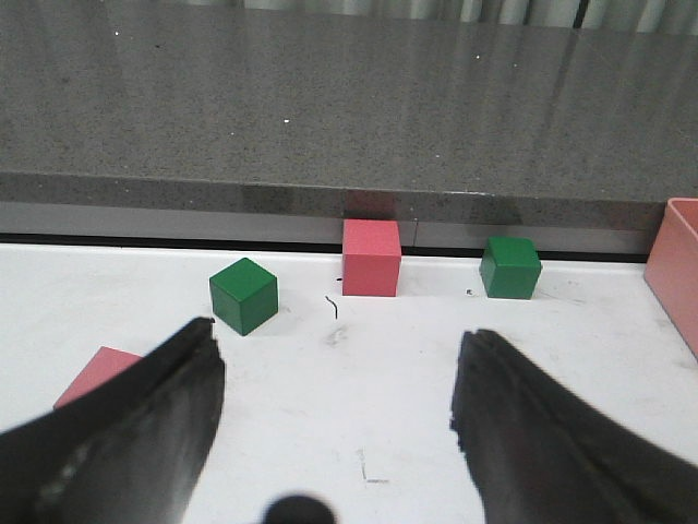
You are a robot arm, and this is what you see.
the point at (371, 344) range from camera - 53.1cm.
depth to the point at (508, 246) - 58.7cm.
viewer distance to the point at (321, 320) - 55.3cm.
sensor-to-point at (315, 358) distance - 51.4cm.
distance from camera to the point at (645, 197) - 59.5cm.
the point at (522, 440) depth estimate - 8.8cm.
the point at (272, 107) depth (from camera) - 71.9cm.
